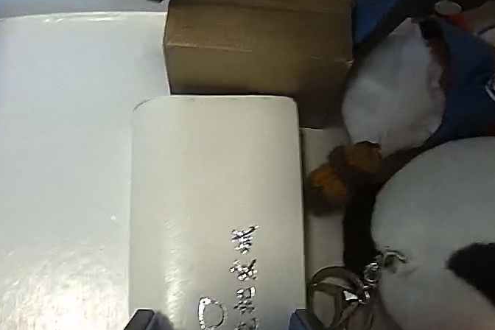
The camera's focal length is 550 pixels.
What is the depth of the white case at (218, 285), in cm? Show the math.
Physical span ≈ 4.7 cm
Edges: (127, 284), (304, 286)
Span in the image = √((304 − 127)² + (286 − 284)²) = 177 px
Distance from the camera = focal length × physical span ÷ span in the image = 550 × 4.7 ÷ 177 = 14.6 cm
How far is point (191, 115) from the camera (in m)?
0.154
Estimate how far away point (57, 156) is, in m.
0.181
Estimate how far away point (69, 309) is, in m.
0.168
